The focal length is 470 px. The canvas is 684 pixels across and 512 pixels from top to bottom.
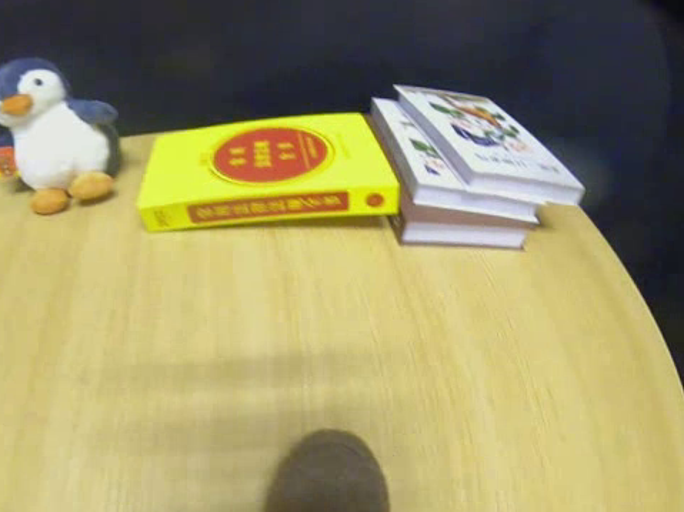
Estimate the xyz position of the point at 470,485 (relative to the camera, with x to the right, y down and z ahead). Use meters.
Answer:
(0.109, 0.172, 0.298)

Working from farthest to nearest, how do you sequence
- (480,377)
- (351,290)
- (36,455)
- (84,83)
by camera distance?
1. (84,83)
2. (351,290)
3. (480,377)
4. (36,455)

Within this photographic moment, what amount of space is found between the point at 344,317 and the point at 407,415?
11.0cm

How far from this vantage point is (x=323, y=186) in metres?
0.451

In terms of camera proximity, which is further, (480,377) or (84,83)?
(84,83)

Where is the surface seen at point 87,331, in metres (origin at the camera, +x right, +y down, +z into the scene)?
(-0.216, 0.071, 0.354)

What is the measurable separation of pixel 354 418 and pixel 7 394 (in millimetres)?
285

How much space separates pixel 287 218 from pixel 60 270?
0.242m

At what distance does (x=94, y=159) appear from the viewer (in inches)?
19.04

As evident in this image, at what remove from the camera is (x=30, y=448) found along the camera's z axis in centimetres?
26.2

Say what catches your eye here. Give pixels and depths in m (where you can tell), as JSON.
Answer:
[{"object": "plush penguin toy", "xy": [52, 137], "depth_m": 0.451}, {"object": "flat yellow book", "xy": [266, 171], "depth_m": 0.475}, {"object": "brown fuzzy shoe", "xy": [326, 504]}]

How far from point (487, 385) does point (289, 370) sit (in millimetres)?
169

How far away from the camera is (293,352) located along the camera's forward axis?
0.365 meters

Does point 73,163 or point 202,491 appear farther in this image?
point 73,163

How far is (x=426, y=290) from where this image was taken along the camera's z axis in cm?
43.8

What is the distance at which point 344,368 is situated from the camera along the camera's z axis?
36.1 cm

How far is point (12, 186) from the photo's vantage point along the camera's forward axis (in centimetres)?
52.7

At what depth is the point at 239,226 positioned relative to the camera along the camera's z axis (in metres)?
0.477
